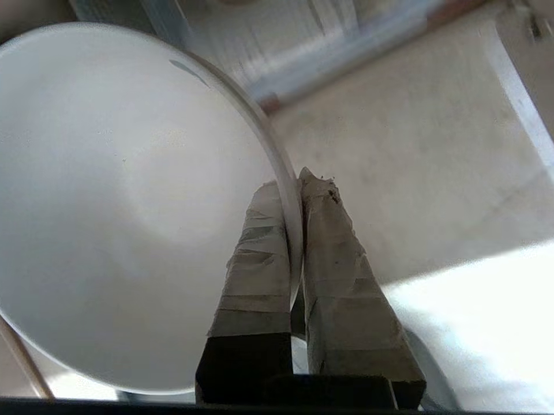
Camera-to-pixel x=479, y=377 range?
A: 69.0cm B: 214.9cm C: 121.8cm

A

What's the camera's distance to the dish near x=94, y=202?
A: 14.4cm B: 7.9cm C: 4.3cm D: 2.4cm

A

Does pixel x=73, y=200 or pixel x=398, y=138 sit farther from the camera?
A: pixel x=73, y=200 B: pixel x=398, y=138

B

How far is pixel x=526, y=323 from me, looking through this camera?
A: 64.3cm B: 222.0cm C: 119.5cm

A

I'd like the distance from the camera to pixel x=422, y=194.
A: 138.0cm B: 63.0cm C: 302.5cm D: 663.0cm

B

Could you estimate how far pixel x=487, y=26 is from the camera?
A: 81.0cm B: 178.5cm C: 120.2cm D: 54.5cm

D

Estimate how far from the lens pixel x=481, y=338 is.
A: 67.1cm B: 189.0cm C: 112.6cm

A

